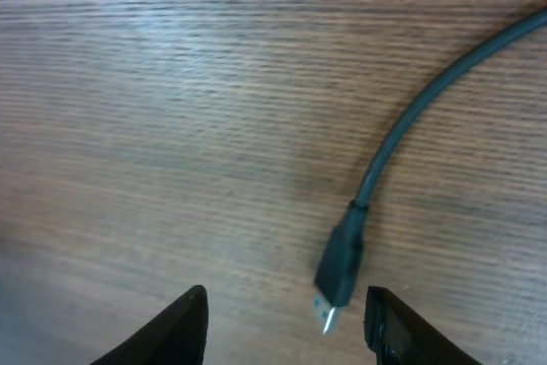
**whats the distance to the small plug located at (336, 275) from the gripper fingers
(in mm)**
~30 millimeters

